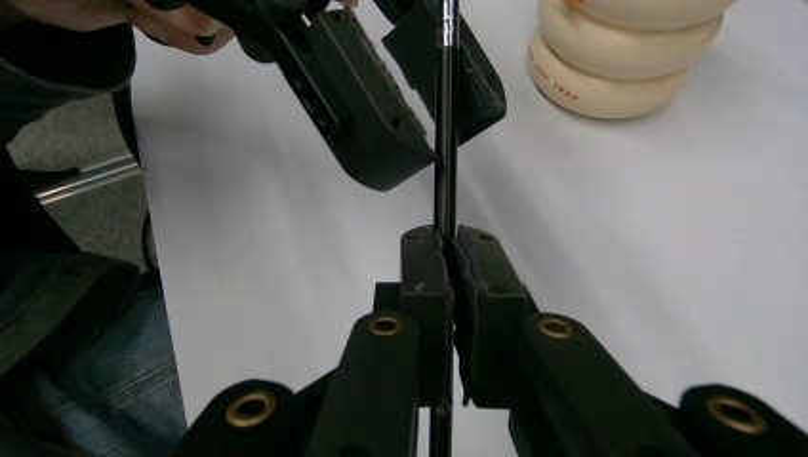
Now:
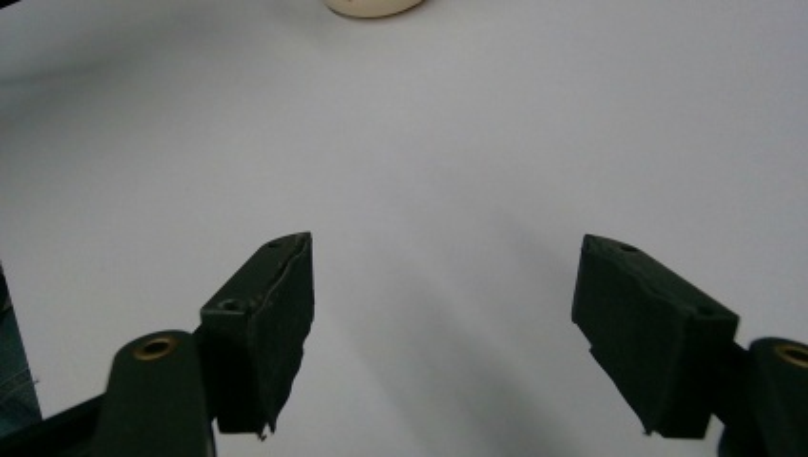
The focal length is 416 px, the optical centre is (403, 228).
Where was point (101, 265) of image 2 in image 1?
[267, 358]
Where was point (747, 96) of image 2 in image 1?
out of view
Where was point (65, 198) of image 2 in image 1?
[230, 253]
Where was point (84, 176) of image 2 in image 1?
[251, 229]
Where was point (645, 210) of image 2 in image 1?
out of view
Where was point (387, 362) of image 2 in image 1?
out of view
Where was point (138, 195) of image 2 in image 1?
[309, 277]
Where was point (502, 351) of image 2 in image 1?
out of view
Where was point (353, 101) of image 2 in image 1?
[559, 232]
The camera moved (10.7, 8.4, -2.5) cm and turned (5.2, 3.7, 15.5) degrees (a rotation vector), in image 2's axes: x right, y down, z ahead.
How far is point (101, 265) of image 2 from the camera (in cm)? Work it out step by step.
Same point in image 1: (267, 358)
Lens distortion: small
Corrected for the turn = (267, 358) rotated by (-5.2, -3.7, -15.5) degrees = (279, 441)
Shift in x = 279 - 101 = 178 px
Pixels from centre = 279 - 403 = -124 px
Depth = (focal length * move right - pixels from centre * move ahead) / shift = (416 * 10.7 - (-124) * (-2.5)) / 178 = (4451.2 - 310) / 178 = 4141.2 / 178 = 23.3 cm
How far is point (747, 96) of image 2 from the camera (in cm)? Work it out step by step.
Same point in image 1: out of view, so can't triangulate
Depth by eye ~ 22.3 cm
